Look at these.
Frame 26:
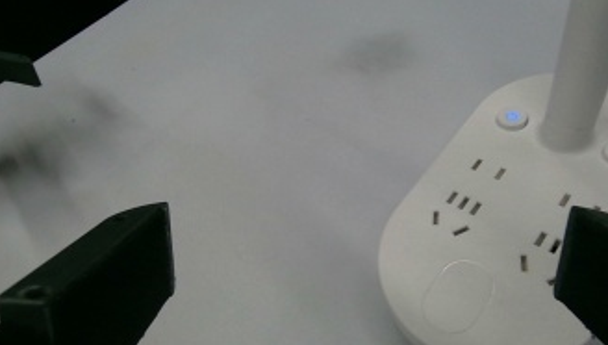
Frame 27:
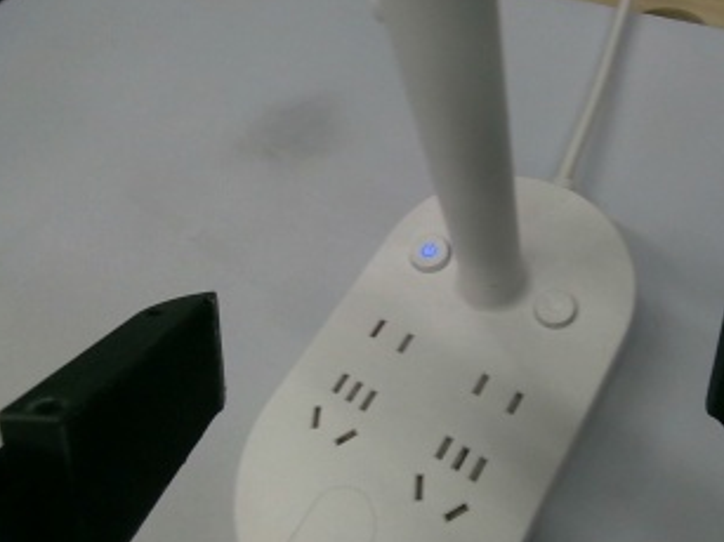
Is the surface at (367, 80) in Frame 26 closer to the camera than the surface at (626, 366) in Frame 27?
no
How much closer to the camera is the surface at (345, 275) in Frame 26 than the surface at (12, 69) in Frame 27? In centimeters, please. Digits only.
22.2
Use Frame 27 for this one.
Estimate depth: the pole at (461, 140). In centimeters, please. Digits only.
11.3
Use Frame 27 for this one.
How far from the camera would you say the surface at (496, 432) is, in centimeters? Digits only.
15.8
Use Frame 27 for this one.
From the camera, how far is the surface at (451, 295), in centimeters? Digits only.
18.6
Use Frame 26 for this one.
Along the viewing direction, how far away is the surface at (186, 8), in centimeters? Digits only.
49.9
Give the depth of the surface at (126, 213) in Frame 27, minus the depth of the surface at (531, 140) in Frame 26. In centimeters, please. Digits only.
11.1
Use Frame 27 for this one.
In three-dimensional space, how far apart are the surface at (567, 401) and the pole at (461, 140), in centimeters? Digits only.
9.2
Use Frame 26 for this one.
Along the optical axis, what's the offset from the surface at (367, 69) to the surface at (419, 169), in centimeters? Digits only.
-7.3
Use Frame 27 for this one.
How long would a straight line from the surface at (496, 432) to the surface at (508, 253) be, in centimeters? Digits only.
5.6
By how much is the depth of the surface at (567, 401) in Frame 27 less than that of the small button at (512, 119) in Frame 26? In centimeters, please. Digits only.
5.6
